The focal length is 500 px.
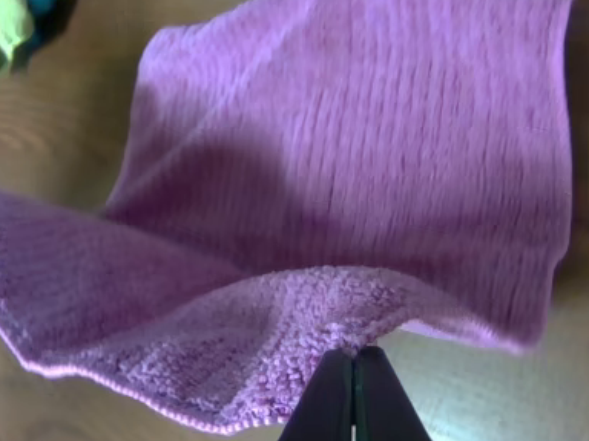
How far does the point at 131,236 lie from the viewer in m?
0.257

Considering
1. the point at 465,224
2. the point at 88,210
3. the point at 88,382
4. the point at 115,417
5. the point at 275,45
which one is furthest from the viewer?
the point at 88,210

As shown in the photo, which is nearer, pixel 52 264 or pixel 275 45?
pixel 52 264

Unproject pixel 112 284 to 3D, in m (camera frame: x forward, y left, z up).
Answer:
(0.232, 0.080, -0.028)

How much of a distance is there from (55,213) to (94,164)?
15.3cm

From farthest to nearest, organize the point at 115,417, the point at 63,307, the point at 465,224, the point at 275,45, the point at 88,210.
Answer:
1. the point at 88,210
2. the point at 115,417
3. the point at 275,45
4. the point at 63,307
5. the point at 465,224

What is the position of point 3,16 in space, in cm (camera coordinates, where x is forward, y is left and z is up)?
(44.9, 24.9, 17.7)

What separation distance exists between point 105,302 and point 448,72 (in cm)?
17.7

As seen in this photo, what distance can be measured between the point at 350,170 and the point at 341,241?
0.033 metres

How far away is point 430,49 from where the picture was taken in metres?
0.210

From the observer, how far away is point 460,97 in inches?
7.83

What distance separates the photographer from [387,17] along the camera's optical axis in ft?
0.740

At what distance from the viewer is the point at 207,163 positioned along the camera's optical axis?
0.289m

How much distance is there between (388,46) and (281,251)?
111 millimetres

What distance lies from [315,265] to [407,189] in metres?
0.057

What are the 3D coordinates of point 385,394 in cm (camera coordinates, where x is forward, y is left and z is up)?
(7.6, -1.4, -2.7)

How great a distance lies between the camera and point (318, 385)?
80 millimetres

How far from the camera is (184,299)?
0.236 metres

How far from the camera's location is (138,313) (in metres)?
0.225

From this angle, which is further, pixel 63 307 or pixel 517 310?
pixel 63 307

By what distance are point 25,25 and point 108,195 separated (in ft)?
0.649

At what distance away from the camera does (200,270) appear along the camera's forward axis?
253 mm
